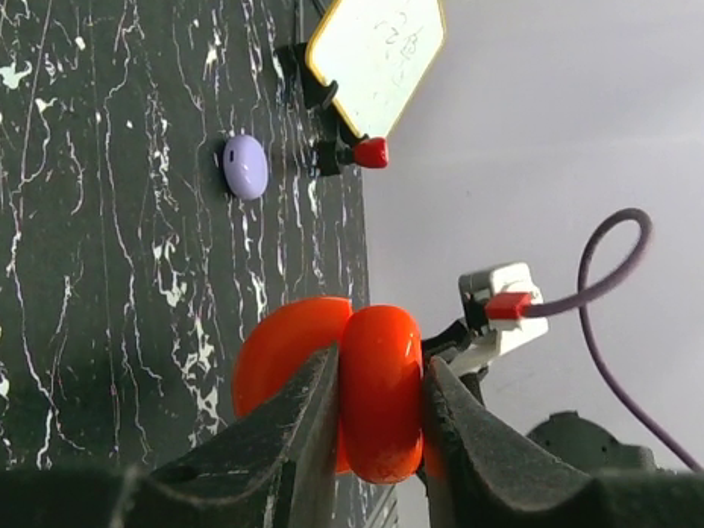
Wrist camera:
Of the spot at pixel (405,154) and the purple case located at (243,166), the shallower in depth is the purple case located at (243,166).
The distance separating the spot at pixel (490,116) and the purple case located at (243,166) is roughly 0.537 metres.
From the spot at pixel (589,463) to the red charging case located at (380,390) it is 0.174 metres.
